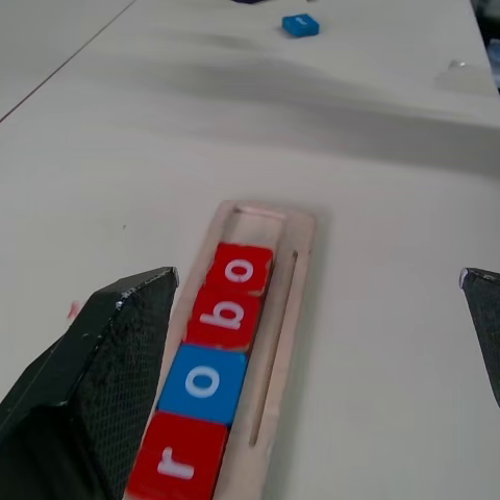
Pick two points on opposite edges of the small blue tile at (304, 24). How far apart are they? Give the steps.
Actual span ≈ 3.5 cm
Opposite edges: (281, 28), (317, 23)
Span in pixels = √((317 − 281)² + (28 − 23)²) = 36 px
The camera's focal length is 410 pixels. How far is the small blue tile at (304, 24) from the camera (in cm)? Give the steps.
Depth = focal length × actual span ÷ span in pixels = 410 × 3.5 ÷ 36 = 39.9 cm
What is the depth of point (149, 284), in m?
0.083
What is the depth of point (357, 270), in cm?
22.3
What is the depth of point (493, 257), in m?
0.234
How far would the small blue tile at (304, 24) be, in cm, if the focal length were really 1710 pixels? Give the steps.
Depth = focal length × actual span ÷ span in pixels = 1710 × 3.5 ÷ 36 = 166.2 cm
